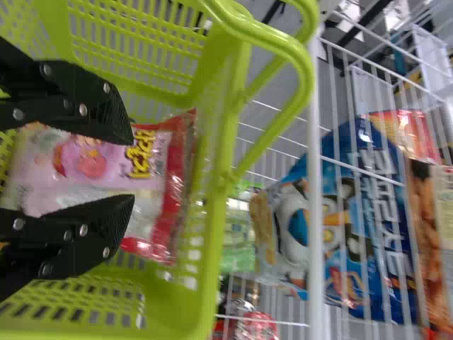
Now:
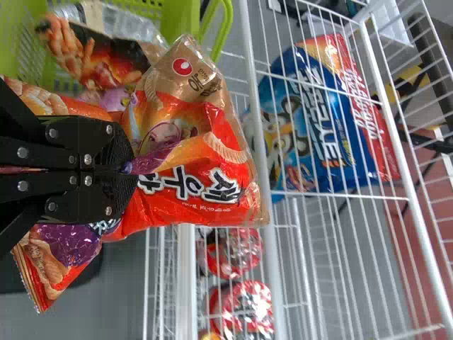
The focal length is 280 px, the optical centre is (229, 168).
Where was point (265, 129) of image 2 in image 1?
[307, 210]
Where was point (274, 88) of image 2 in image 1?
[324, 163]
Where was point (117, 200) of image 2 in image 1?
on the gripper
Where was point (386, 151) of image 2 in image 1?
out of view
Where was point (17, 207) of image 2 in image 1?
on the gripper
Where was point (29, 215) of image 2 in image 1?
on the gripper
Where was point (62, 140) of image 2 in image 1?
on the gripper
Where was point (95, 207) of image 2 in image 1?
on the gripper
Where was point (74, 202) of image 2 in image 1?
on the gripper
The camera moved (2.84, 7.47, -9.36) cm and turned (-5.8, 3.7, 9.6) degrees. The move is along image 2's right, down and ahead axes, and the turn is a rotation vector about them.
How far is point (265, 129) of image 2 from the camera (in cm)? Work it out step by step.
In image 1: (307, 210)
Lens distortion: small
Without the rotation = (307, 210) rotated by (5.8, -3.7, -9.6) degrees = (291, 169)
Shift in y = 169 - 129 = 40 px
Pixels from centre = 169 - 168 = 1 px
Depth = (focal length × move down - pixels from centre × move ahead) / shift = (280 × 7.47 - 1 × (-9.36)) / 40 = (2091.6 - (-9.36)) / 40 = 2100.96 / 40 = 52.5 cm
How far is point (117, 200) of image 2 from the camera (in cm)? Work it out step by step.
In image 1: it moves with the camera, so can't triangulate
Depth by eye ≈ 15.4 cm
